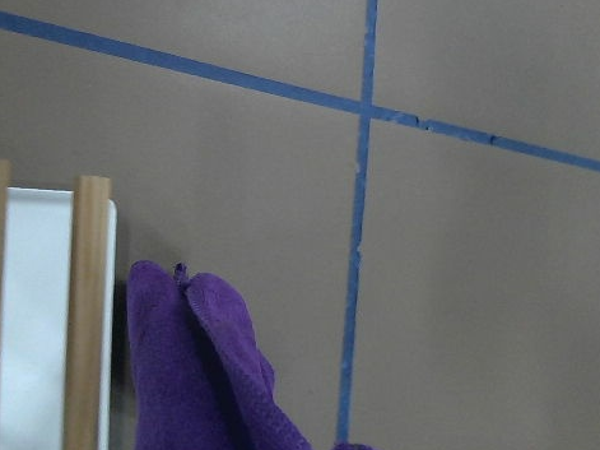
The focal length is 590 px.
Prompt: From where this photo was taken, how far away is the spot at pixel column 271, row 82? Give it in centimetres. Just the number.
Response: 40.5

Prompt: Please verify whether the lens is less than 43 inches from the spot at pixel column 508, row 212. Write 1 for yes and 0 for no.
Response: 1

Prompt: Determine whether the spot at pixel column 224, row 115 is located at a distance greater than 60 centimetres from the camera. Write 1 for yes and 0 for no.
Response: 0

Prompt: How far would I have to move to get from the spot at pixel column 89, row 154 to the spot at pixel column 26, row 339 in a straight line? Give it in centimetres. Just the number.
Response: 11.1

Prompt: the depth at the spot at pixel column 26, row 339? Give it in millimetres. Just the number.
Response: 326

